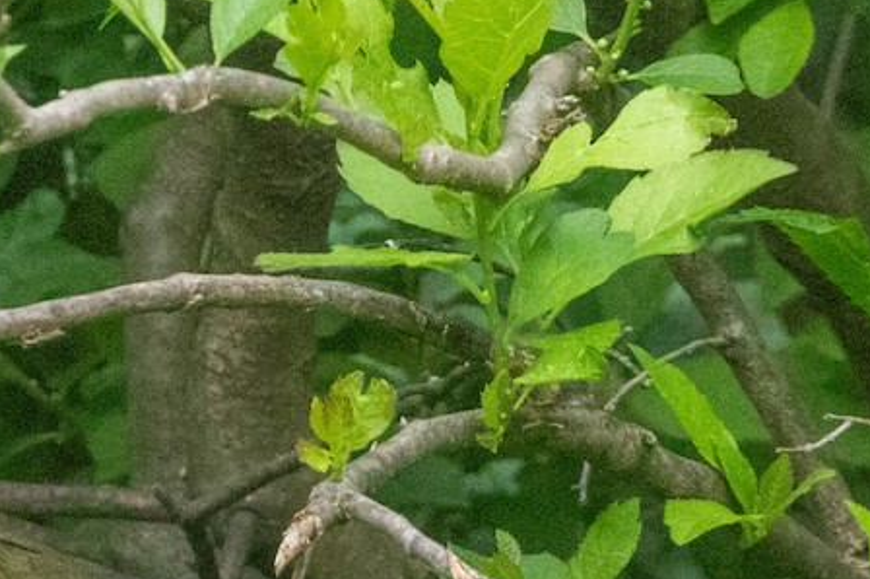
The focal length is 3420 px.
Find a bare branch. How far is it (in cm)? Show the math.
Position in the image: (331, 115)
Edges: (14, 115), (564, 125)
Apparent size = √((564 − 14)² + (125 − 115)²) = 550 px
True size ≈ 17.5 cm
Distance from the camera = focal length × true size / apparent size = 3420 × 17.5 / 550 = 108.8 cm
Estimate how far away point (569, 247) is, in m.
1.158
